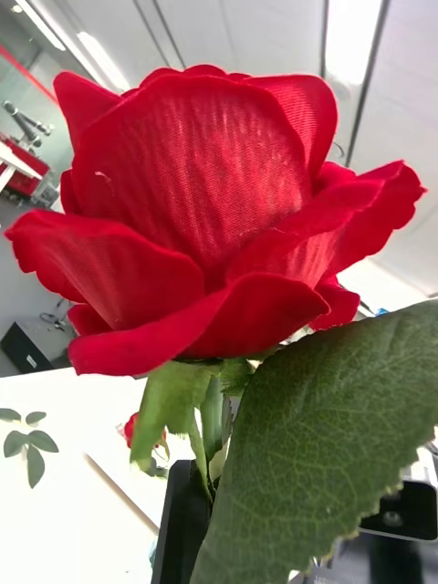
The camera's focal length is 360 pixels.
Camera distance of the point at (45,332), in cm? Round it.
226 centimetres or so.
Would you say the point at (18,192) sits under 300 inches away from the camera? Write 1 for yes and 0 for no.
1
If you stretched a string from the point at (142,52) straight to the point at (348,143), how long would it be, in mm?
roughly 2666 millimetres
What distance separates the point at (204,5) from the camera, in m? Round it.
Depth: 2.84 metres.
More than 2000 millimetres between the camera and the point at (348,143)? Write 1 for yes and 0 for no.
1
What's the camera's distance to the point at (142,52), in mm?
Approximately 4141 millimetres.
